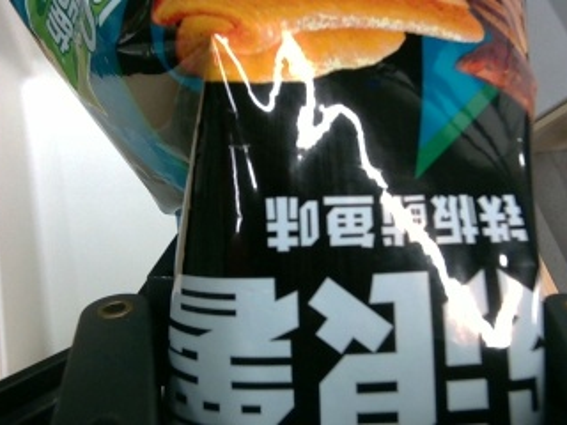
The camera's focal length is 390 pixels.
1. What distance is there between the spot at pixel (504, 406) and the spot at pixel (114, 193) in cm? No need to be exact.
28
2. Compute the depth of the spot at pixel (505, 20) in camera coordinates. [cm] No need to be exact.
7
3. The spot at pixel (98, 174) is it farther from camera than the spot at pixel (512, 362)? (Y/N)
Y
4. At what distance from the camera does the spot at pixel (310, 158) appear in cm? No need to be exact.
6
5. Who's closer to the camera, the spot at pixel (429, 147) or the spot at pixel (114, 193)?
spot at pixel (429, 147)
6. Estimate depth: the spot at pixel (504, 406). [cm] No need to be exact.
6
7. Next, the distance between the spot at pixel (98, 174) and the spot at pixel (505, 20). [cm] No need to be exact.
28
